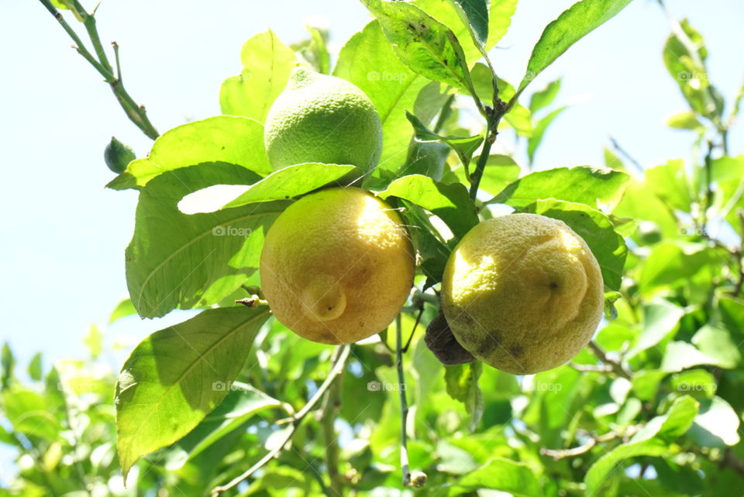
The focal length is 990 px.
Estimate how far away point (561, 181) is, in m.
0.458
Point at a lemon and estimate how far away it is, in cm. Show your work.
Location: (522, 293)
Opposite edges: (446, 265), (598, 321)
Size in pixels = sqrt((598 - 446)**2 + (321 - 265)**2) = 162 px
True size ~ 6.5 cm
Depth = focal length * true size / size in pixels = 990 * 6.5 / 162 = 39.7 cm
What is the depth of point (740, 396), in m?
0.651
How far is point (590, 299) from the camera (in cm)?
40.2
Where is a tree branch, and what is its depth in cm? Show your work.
Location: (293, 419)
Opposite edges: (214, 495), (349, 346)
Size in pixels = sqrt((349 - 214)**2 + (495 - 346)**2) = 201 px
True size ~ 10.6 cm
Depth = focal length * true size / size in pixels = 990 * 10.6 / 201 = 52.2 cm
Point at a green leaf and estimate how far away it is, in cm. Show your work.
Location: (180, 377)
Opposite edges: (118, 457), (247, 308)
Size in pixels = sqrt((247 - 118)**2 + (457 - 308)**2) = 197 px
True size ~ 8.9 cm
Depth = focal length * true size / size in pixels = 990 * 8.9 / 197 = 44.7 cm
